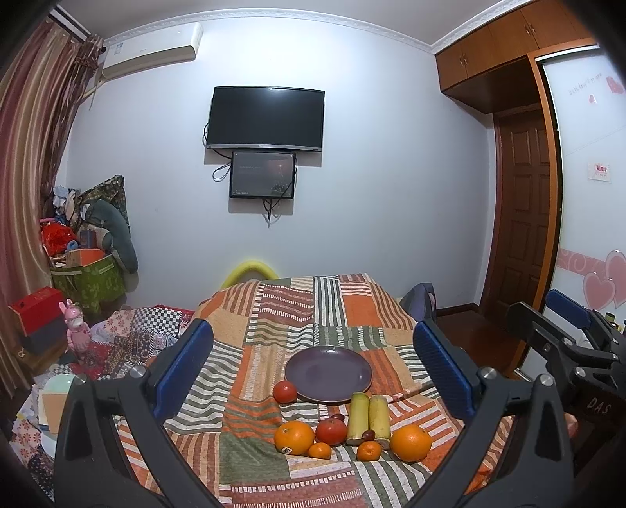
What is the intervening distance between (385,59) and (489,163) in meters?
1.37

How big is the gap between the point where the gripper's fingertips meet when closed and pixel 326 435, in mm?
297

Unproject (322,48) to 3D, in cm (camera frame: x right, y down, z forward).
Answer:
(6.3, -149.2, 129.3)

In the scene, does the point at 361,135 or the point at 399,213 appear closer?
the point at 361,135

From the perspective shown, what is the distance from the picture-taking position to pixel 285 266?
158.1 cm

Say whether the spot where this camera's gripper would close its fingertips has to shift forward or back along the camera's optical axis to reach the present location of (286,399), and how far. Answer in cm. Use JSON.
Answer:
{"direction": "forward", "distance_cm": 26.0}

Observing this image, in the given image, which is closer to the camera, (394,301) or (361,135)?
(394,301)

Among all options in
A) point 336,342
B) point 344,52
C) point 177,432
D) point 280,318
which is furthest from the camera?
point 344,52

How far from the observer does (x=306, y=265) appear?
1.61 m

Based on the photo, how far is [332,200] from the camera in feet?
5.09

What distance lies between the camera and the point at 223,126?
4.102 feet

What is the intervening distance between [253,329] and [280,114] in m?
1.26

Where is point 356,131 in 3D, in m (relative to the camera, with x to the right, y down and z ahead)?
(0.291, -0.823, 1.483)

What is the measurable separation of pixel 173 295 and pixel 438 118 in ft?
8.07

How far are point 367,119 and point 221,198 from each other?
1.12m

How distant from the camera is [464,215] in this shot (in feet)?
5.92

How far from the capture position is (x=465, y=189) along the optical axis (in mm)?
1758

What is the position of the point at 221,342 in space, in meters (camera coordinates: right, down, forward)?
(-0.234, 0.232, 0.552)

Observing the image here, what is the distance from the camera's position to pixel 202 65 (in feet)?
3.81

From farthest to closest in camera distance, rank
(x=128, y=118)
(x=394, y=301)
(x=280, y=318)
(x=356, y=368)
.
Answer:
(x=128, y=118)
(x=394, y=301)
(x=280, y=318)
(x=356, y=368)

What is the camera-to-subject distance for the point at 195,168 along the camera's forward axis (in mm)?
1332

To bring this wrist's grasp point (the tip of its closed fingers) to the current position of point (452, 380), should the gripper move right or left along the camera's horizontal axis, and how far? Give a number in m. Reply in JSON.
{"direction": "right", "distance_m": 0.054}

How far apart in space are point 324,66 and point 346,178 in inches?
34.01

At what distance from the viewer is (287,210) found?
1509 mm

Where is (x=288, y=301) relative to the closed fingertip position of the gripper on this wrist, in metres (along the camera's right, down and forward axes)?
(-0.080, 0.126, 0.645)

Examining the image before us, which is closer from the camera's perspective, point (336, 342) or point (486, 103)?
point (336, 342)

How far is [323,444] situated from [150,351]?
0.75 meters
